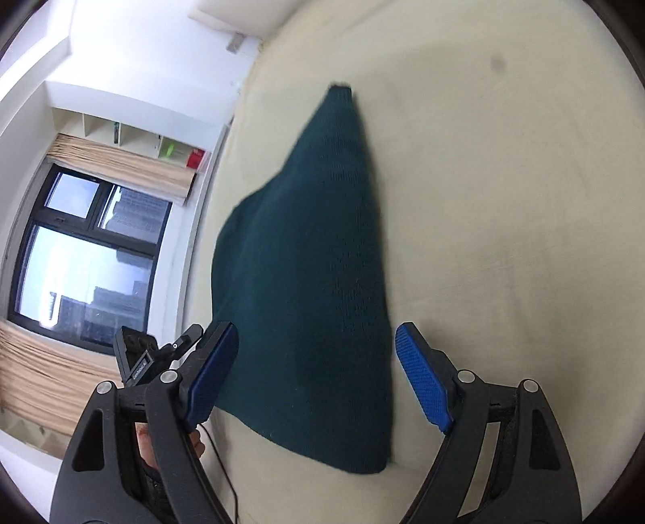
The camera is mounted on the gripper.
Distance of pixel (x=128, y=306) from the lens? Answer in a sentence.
It's roughly 7.3 feet from the lens.
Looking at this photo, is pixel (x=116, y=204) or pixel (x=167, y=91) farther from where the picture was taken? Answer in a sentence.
Pixel (x=116, y=204) is farther.
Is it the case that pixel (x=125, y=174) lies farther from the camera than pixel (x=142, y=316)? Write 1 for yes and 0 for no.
0
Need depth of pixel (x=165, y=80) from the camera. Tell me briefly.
3.7 feet.
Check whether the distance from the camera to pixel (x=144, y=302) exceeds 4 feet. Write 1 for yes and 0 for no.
1
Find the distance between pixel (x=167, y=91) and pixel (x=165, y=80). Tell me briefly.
0.3 feet
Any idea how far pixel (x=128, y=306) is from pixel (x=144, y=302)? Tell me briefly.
~0.7 feet
